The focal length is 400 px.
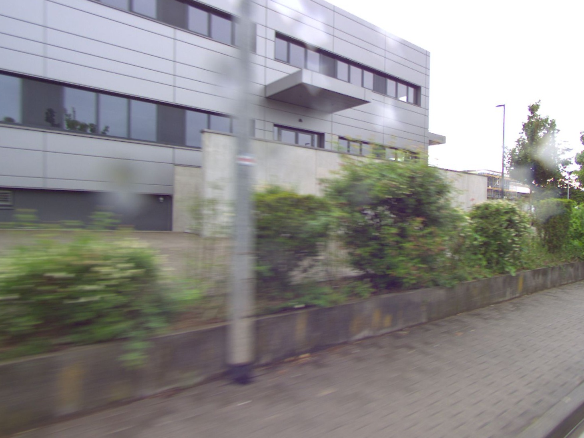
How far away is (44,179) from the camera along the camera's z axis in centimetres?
1293

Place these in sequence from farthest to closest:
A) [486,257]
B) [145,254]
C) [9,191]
[9,191] → [486,257] → [145,254]

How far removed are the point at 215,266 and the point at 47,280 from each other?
4.32ft

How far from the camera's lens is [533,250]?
7579mm

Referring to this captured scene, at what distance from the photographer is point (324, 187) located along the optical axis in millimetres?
4587

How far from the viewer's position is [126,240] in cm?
327

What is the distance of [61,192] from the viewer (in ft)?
44.0

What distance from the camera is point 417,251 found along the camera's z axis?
5.43m

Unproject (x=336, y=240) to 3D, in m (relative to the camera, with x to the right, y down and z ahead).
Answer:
(0.51, 0.23, 4.49)

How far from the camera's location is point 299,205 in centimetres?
400

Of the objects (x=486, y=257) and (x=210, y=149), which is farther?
(x=210, y=149)

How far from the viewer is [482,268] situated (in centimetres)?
614

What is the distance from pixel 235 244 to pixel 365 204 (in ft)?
6.20

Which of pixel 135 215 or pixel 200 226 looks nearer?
pixel 200 226

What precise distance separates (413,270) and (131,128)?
27.9 m

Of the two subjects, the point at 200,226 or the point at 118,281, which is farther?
the point at 118,281

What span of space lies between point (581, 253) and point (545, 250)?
1.66 meters

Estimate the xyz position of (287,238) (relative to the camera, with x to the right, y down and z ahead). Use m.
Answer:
(-0.03, 0.18, 3.79)

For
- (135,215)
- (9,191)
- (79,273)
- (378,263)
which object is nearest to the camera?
(79,273)

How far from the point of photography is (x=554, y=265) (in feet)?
25.6

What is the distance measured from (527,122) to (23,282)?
1635cm

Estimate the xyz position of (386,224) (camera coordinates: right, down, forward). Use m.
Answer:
(1.07, 0.05, 4.38)

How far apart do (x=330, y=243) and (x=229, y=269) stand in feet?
3.66
